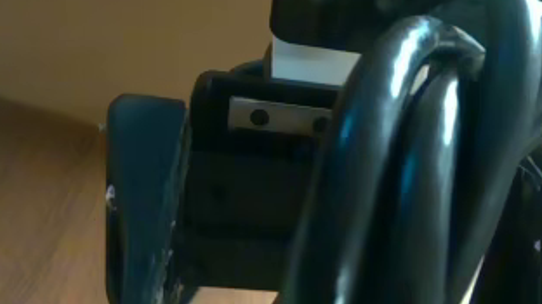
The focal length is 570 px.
Q1. I need to know if the surface at (x=223, y=32) is closer than 26 inches to the camera. Answer yes or no.
A1. No

Q2. please estimate depth for the surface at (x=501, y=284)
Answer in inches.
A2. That's 6.6 inches.

Q3. Camera-to-surface at (x=323, y=285) range (inches)?
A3. 2.3 inches, roughly.

Q4. Can you tell how far the surface at (x=145, y=13) is from the camera (inches)?
A4. About 31.9 inches from the camera.

Q5. What's the spatial distance between the surface at (x=141, y=183) and the surface at (x=49, y=268) (inches)?
A5. About 21.2 inches apart.

Q6. how far away is the surface at (x=49, y=268) from the camera in this shot
Answer in inches.
A6. The depth is 24.7 inches.

